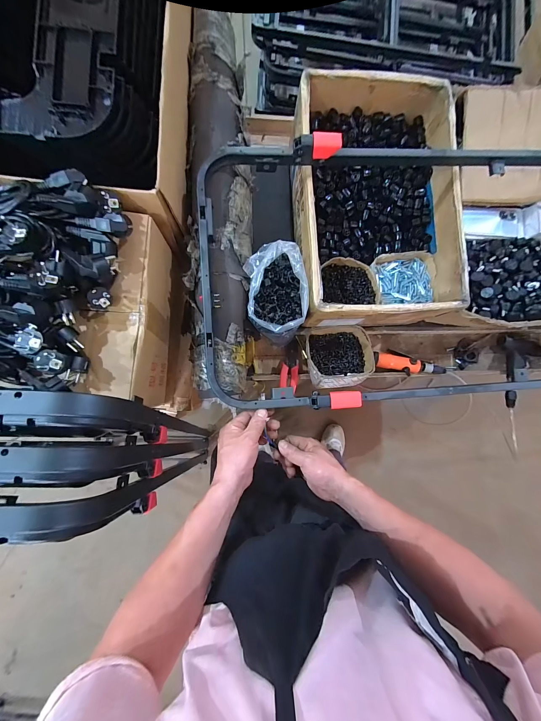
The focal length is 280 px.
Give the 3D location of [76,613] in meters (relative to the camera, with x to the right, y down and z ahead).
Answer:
(-0.860, 1.122, 1.230)

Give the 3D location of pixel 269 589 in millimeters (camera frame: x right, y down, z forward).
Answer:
(-2, 247, 299)

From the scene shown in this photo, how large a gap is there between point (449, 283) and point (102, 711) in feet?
2.749

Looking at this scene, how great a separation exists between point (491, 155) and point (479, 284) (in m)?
0.273

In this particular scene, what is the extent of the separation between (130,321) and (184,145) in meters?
0.398

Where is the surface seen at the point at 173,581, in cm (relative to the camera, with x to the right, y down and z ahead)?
(-12.7, 29.0, 36.3)

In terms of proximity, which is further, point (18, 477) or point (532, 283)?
point (532, 283)

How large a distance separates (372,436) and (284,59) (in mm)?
1662

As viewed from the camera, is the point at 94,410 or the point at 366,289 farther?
the point at 366,289

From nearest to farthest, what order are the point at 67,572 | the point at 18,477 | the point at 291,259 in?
the point at 18,477
the point at 291,259
the point at 67,572

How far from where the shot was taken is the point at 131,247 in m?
0.466

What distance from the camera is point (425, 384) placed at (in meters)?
1.468

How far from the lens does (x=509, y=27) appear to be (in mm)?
1207

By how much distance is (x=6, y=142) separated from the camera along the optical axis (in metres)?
0.415

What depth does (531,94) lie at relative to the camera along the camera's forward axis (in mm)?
681

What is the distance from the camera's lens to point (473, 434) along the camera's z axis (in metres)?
1.456

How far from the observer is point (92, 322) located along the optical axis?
46.6 centimetres

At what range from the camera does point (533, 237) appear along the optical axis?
2.366 feet

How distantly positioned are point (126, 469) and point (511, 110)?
1175mm

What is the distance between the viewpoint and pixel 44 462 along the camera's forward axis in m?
0.340

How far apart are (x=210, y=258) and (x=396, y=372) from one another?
563mm

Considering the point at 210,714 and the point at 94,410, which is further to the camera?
the point at 94,410

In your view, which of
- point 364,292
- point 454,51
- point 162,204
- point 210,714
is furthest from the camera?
point 454,51
